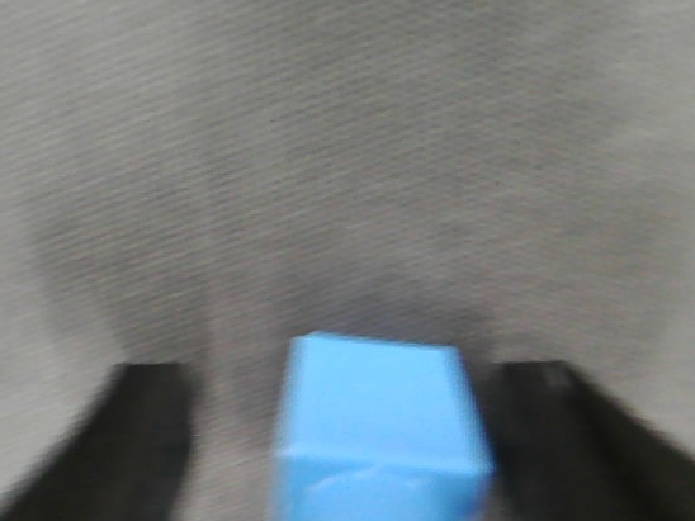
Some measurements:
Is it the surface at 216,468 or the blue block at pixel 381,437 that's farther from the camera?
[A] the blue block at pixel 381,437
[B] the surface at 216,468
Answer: [B] the surface at 216,468
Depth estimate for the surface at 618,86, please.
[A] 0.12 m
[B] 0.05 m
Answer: [A] 0.12 m
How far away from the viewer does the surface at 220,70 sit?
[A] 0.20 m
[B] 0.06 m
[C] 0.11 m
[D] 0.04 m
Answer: [C] 0.11 m
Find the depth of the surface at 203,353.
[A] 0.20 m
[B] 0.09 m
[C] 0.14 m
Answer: [C] 0.14 m
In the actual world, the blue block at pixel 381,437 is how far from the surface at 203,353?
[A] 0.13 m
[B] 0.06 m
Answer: [B] 0.06 m
